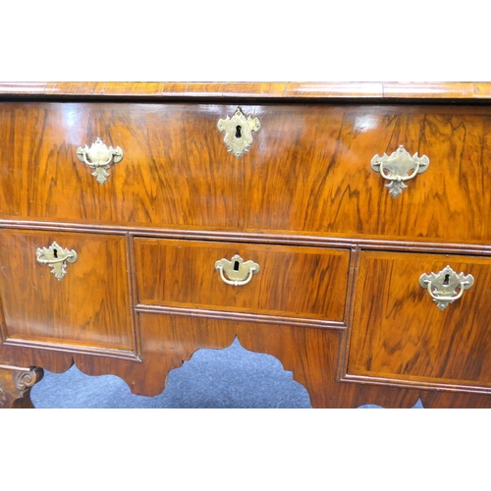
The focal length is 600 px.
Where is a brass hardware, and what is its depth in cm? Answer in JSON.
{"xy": [399, 168], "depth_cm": 94.5}
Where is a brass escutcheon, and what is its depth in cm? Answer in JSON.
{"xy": [446, 286], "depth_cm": 98.5}
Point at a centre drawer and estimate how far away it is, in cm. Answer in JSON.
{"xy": [254, 289], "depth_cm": 104.6}
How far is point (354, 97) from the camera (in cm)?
90.4
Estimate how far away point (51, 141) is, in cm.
100.6
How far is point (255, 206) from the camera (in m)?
0.996
